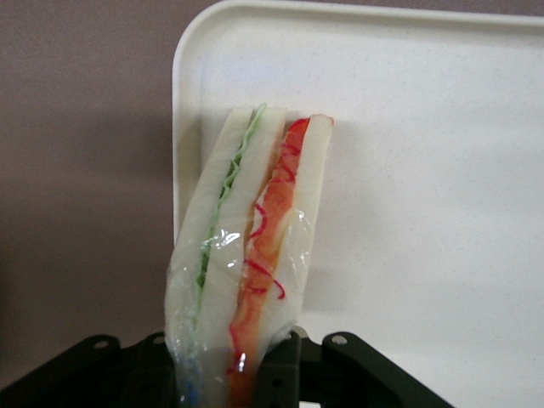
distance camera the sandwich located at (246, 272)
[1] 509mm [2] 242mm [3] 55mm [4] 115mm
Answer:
4
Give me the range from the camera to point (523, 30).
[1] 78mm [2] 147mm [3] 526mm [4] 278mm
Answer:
2
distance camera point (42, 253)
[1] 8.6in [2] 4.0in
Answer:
1
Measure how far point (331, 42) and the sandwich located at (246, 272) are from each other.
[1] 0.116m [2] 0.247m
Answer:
1
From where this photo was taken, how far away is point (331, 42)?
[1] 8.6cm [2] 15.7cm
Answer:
2
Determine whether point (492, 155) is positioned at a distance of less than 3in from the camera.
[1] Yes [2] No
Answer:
2
